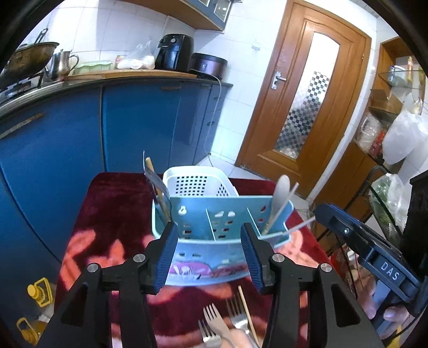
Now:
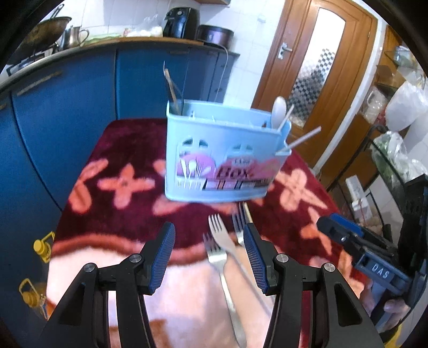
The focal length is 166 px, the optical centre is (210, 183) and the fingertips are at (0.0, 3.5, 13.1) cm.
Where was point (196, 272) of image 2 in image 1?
out of view
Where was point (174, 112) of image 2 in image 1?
[161, 214]
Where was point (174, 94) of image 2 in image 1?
[159, 192]
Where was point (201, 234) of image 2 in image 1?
[196, 321]
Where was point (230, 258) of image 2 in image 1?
[225, 341]
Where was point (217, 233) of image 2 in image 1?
[212, 320]
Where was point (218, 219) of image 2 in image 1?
[213, 308]
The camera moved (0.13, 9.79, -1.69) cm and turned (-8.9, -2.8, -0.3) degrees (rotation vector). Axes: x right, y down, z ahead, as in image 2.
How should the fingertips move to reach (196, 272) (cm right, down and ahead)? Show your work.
Same point in image 1: out of view, so can't triangulate
Depth ≈ 18.2 cm
Right of the camera ≈ -1.7 cm
Down from the camera ≈ 10.9 cm
Offset = (right, down, depth) − fingertips = (-1.7, 10.9, 18.2) − (0.0, 3.5, 13.1) = (-1.7, 7.4, 5.1) cm
Between the fingers? no
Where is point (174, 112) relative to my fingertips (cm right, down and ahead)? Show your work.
Same point in image 1: (161, 214)
Lens distortion: too large to triangulate
Depth ≈ 19.5 cm
Right of the camera ≈ -4.7 cm
Down from the camera ≈ -9.1 cm
Offset = (right, down, depth) − fingertips = (-4.7, -9.1, 19.5) − (0.0, 3.5, 13.1) = (-4.7, -12.6, 6.4) cm
Between the fingers? no
